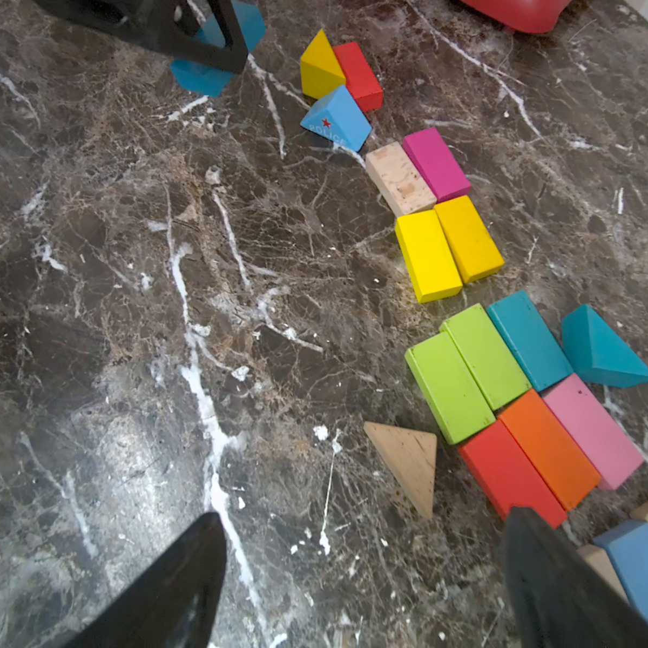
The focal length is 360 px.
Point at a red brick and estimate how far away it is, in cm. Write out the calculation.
Location: (358, 73)
Edge pixels: (341, 44), (375, 109)
Size in the image = √((375 - 341)² + (109 - 44)²) = 73 px
True size ≈ 6.4 cm
Distance from the camera = focal length · true size / size in the image = 360 · 6.4 / 73 = 31.6 cm
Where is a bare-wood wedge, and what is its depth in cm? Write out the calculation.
Location: (407, 463)
Edge pixels: (392, 474), (437, 444)
Size in the image = √((437 - 392)² + (474 - 444)²) = 54 px
True size ≈ 2.8 cm
Distance from the camera = focal length · true size / size in the image = 360 · 2.8 / 54 = 18.7 cm
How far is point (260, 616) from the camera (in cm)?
19.3
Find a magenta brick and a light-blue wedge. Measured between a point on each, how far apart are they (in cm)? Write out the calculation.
Magenta brick: pixel (437, 162), depth ≈ 28.4 cm
Light-blue wedge: pixel (336, 120), depth ≈ 28.6 cm
Gap in the image plane ≈ 8.6 cm
Depth gap = 28.6 - 28.4 = 0.2 cm
Straight-line distance = √(gap in the image plane² + depth gap²) = √(8.6² + 0.2²) = 8.6 cm
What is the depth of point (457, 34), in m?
0.357
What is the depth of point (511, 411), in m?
0.222
